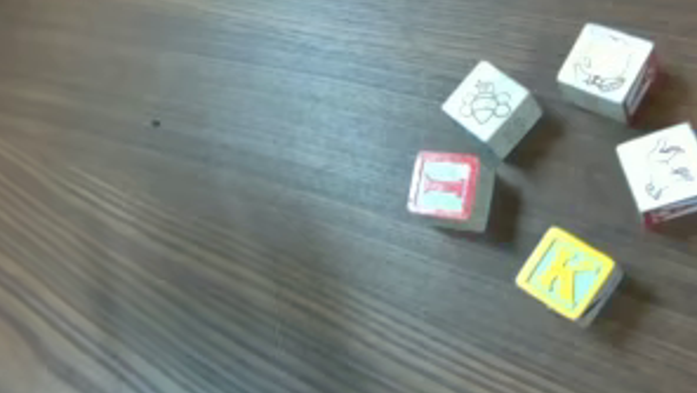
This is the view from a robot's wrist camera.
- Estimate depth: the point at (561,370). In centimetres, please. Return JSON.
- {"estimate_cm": 34.6}
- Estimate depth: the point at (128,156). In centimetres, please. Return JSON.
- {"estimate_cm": 48.1}
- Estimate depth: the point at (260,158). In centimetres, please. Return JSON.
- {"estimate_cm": 43.7}
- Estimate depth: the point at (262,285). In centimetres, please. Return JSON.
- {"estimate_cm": 41.8}
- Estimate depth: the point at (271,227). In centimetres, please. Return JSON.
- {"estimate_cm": 42.3}
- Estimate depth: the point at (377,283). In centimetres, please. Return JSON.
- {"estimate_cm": 39.0}
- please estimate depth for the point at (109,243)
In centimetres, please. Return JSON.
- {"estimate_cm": 47.0}
